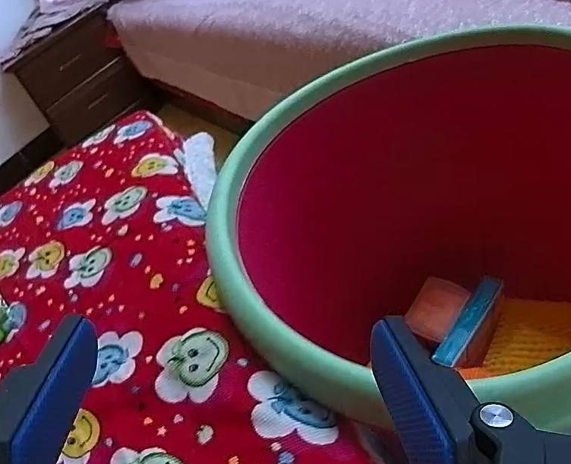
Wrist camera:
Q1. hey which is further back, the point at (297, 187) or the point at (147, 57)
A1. The point at (147, 57).

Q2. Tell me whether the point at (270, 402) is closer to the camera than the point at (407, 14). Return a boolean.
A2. True

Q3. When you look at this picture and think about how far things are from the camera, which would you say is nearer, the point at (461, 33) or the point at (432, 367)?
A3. The point at (432, 367).

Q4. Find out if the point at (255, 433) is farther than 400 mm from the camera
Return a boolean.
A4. False

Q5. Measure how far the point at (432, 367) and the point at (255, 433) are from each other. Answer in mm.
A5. 94 mm.

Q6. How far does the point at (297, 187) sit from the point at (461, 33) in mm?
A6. 149 mm.

